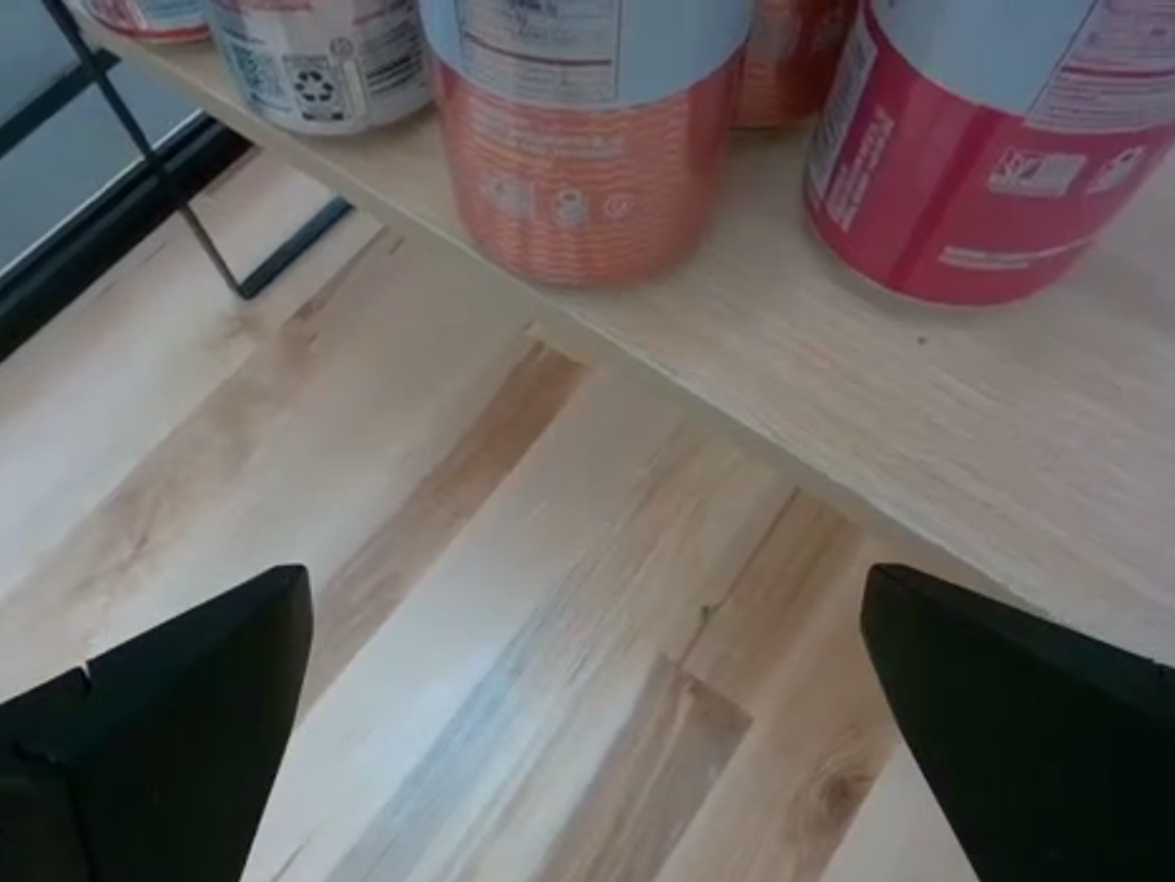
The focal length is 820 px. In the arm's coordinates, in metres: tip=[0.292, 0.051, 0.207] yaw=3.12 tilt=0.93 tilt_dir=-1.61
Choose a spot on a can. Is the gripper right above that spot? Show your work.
Can: pixel (583, 89)
Spot straight below the gripper: (538, 835)
Offset right in the picture ≈ 0.002 m
Offset up in the picture ≈ 0.087 m
Picture right, in the arm's axes = (cos(yaw), sin(yaw)) = (cos(3.12), sin(3.12)) = (-1.000, 0.022)
Picture up, in the arm's axes = (-sin(yaw), cos(yaw)) = (-0.022, -1.000)
Move = offset right × picture right + offset up × picture up = 0.002 × (-1.000, 0.022) + 0.087 × (-0.022, -1.000) = (-0.004, -0.087) m
New position = tip + move = (0.292, 0.051) + (-0.004, -0.087) = (0.288, -0.036) m
Distance to move = √((-0.004)² + (-0.087)²) = 0.087 m
Lined up (within 0.02 m)? 0.087 ≥ 0.02, so no
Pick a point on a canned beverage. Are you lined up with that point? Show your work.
Canned beverage: pixel (325, 59)
Spot straight below the gripper: (538, 835)
Offset right in the picture ≈ -0.054 m
Offset up in the picture ≈ 0.140 m
Picture right, in the arm's axes = (cos(yaw), sin(yaw)) = (cos(3.12), sin(3.12)) = (-1.000, 0.022)
Picture up, in the arm's axes = (-sin(yaw), cos(yaw)) = (-0.022, -1.000)
Move = offset right × picture right + offset up × picture up = -0.054 × (-1.000, 0.022) + 0.140 × (-0.022, -1.000) = (0.051, -0.141) m
New position = tip + move = (0.292, 0.051) + (0.051, -0.141) = (0.343, -0.090) m
Distance to move = √(0.051² + (-0.141)²) = 0.150 m
Lined up (within 0.02 m)? 0.150 ≥ 0.02, so no
